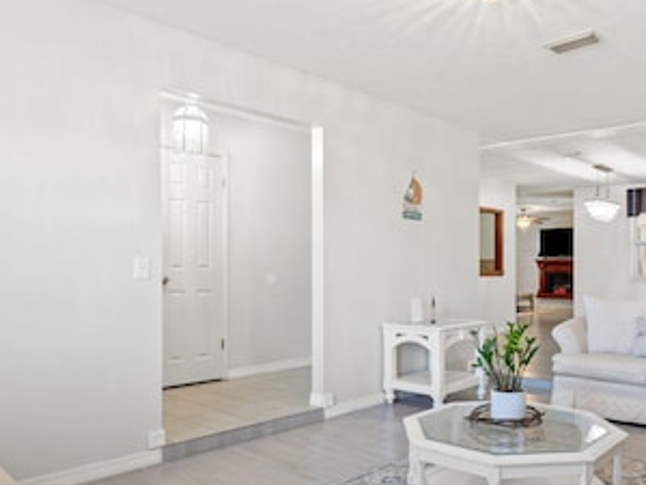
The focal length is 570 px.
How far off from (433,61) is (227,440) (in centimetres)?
287

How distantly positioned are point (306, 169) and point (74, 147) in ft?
11.3

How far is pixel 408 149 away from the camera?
509cm

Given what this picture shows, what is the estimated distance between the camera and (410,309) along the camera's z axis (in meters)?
4.98

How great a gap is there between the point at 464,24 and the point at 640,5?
963 mm

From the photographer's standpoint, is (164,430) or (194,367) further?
(194,367)

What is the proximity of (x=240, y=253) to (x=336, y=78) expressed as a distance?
2.43 metres

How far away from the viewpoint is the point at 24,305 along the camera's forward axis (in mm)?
3150

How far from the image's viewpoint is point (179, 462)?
3.53m

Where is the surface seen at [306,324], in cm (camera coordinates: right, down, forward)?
(-12, 96, 670)

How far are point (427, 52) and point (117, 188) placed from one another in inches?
81.2

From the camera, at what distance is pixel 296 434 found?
3979mm

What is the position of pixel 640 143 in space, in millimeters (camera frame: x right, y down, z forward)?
(3547, -1107, 5900)

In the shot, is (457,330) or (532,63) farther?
(457,330)

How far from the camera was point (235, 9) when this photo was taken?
3.37 meters

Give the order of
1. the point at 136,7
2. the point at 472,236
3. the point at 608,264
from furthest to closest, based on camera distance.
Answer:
the point at 608,264, the point at 472,236, the point at 136,7

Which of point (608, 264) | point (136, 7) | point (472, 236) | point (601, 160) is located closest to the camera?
point (136, 7)

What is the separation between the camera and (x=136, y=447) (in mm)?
3454

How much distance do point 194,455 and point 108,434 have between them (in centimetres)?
53

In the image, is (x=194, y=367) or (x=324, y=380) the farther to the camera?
(x=194, y=367)

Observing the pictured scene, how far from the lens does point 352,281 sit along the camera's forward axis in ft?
15.1

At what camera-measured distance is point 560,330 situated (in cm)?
442

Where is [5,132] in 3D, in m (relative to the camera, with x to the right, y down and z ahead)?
(-1.48, -0.51, 3.14)
